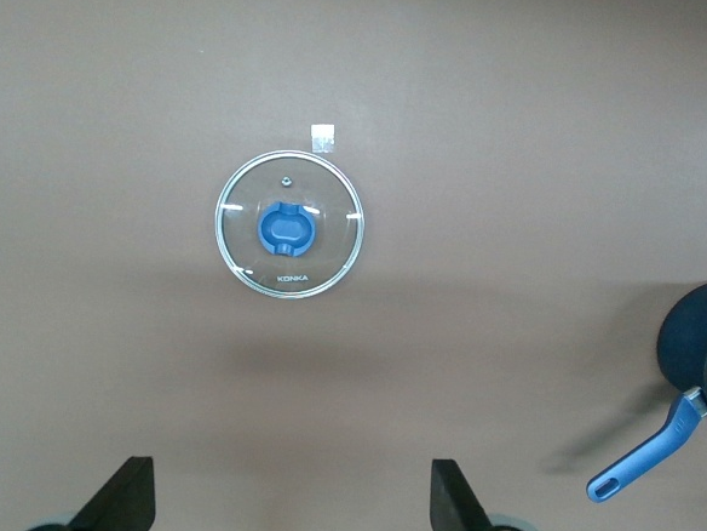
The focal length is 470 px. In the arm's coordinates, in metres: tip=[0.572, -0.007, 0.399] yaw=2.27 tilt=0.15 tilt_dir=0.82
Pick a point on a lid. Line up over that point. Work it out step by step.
Lid: pixel (289, 228)
Spot straight below the gripper: (308, 261)
Error right in the image ≈ -0.018 m
Error up in the image ≈ 0.045 m
Image right, in the arm's axes = (cos(yaw), sin(yaw)) = (cos(2.27), sin(2.27)) = (-0.644, 0.765)
Image up, in the arm's axes = (-sin(yaw), cos(yaw)) = (-0.765, -0.644)
Move = error right × image right + error up × image up = -0.018 × (-0.644, 0.765) + 0.045 × (-0.765, -0.644) = (-0.023, -0.043) m
New position = tip + move = (0.572, -0.007) + (-0.023, -0.043) = (0.549, -0.050) m
Distance to move = √((-0.023)² + (-0.043)²) = 0.049 m
Lined up to begin with (within 0.02 m)? 0.049 ≥ 0.02, so no
